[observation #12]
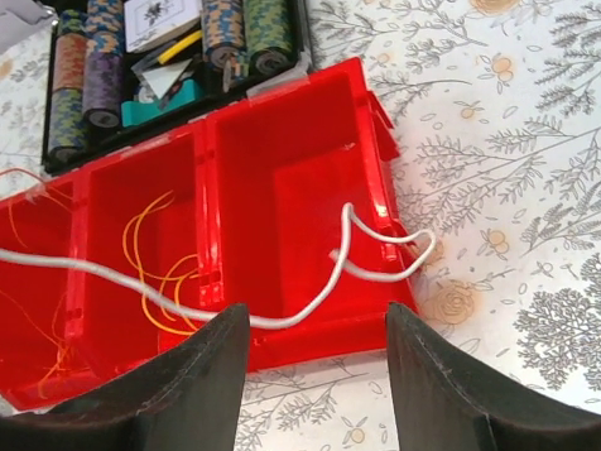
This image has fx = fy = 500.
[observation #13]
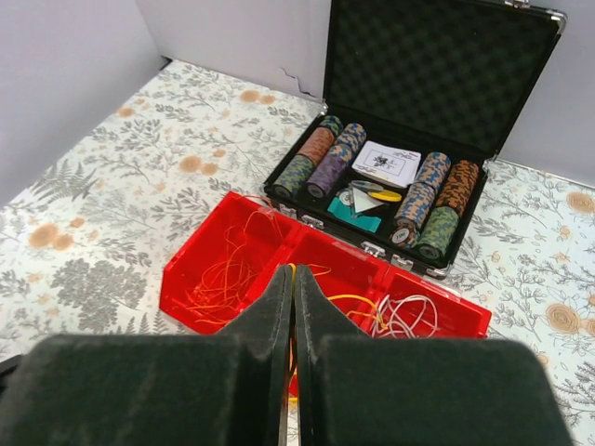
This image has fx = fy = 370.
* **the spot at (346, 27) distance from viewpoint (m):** 0.550
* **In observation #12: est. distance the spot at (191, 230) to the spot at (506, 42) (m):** 0.291
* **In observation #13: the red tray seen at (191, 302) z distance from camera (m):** 0.501
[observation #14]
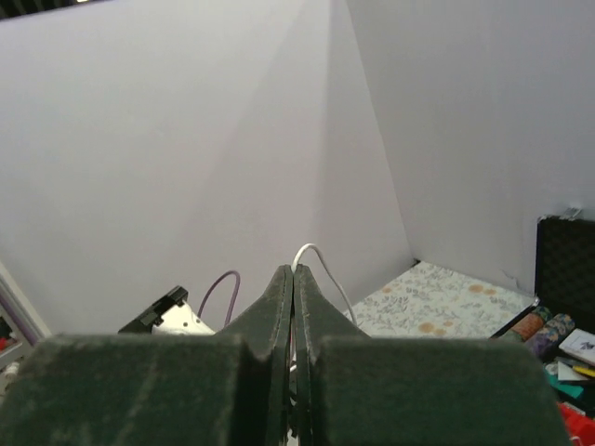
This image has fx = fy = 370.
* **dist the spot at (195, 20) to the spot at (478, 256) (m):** 0.957
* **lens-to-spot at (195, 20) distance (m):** 0.843
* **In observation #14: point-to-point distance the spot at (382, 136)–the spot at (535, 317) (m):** 0.650
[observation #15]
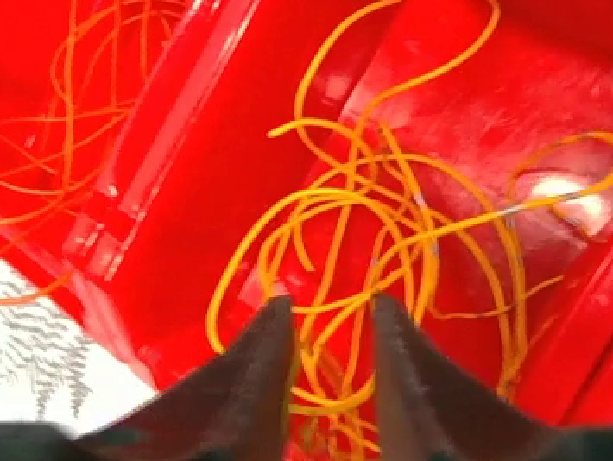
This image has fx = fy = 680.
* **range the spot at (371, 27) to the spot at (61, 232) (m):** 0.134
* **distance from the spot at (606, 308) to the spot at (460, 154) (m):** 0.097
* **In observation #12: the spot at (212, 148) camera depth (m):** 0.350
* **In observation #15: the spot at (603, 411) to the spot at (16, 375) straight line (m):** 0.245
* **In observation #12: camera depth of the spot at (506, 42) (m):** 0.362
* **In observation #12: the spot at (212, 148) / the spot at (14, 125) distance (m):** 0.403
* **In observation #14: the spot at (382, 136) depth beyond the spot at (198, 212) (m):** 0.222
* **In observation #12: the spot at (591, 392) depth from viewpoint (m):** 0.270
